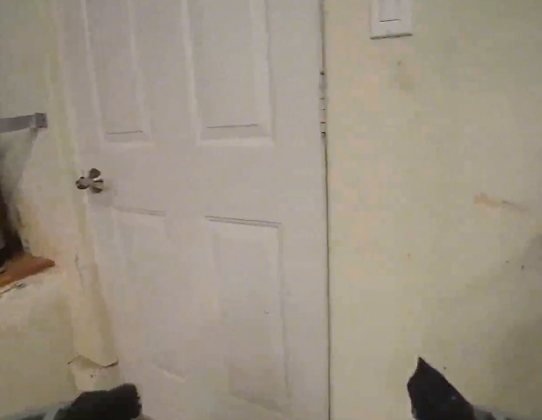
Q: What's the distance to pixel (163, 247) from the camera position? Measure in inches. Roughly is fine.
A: 46
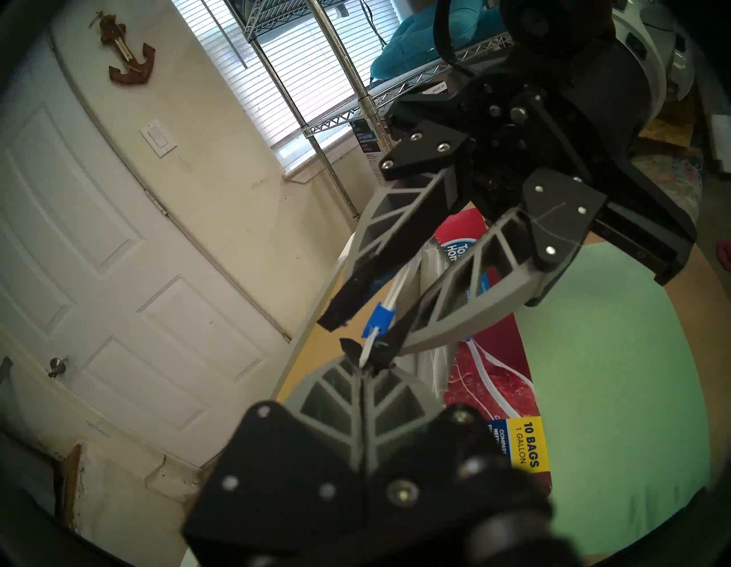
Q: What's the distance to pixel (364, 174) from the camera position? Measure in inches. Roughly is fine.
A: 45
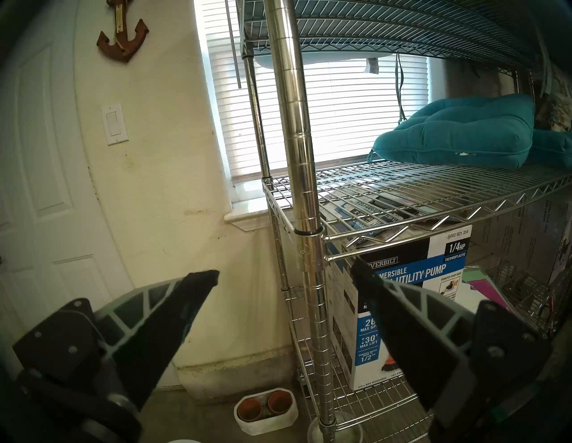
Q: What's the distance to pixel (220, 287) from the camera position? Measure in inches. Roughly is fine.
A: 30
